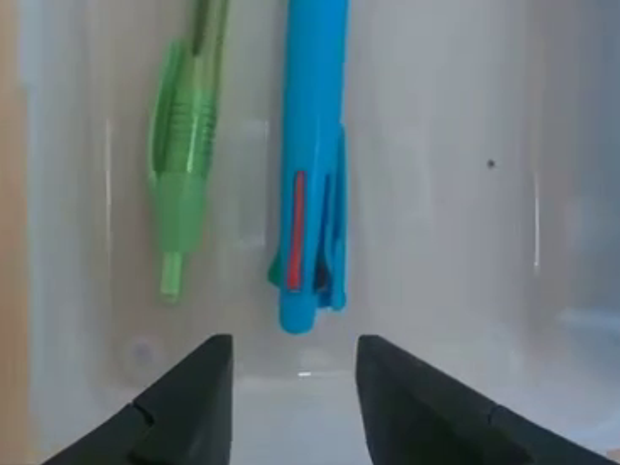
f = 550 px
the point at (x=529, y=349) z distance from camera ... 0.158 metres.
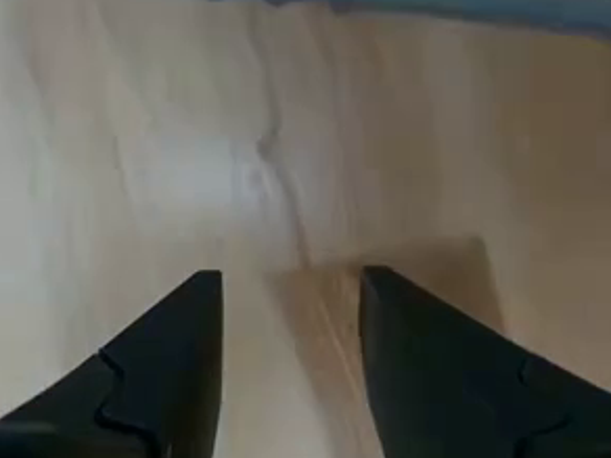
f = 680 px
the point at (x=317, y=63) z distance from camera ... 0.127 metres.
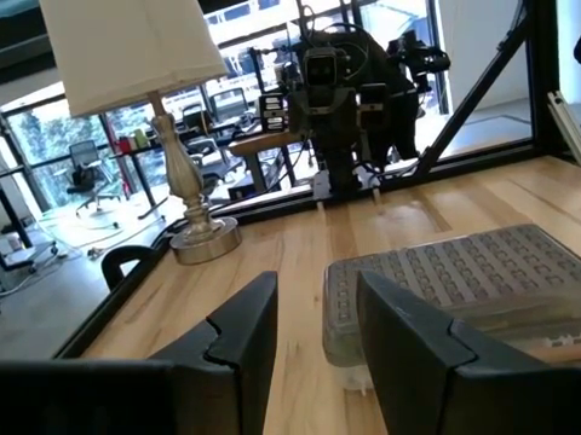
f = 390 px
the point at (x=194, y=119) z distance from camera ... 3.663 metres.
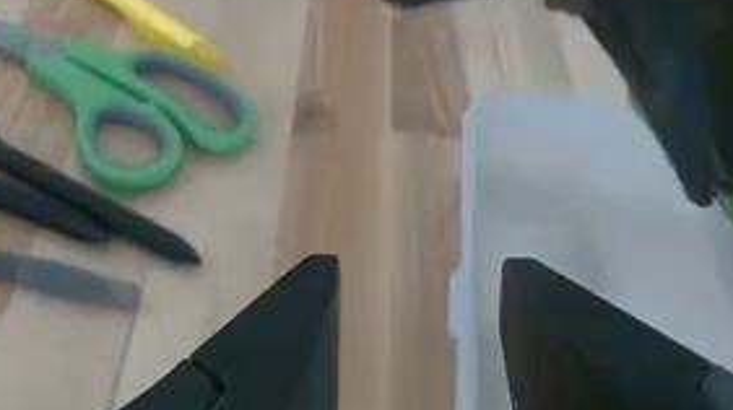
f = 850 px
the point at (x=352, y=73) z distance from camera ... 0.388 metres.
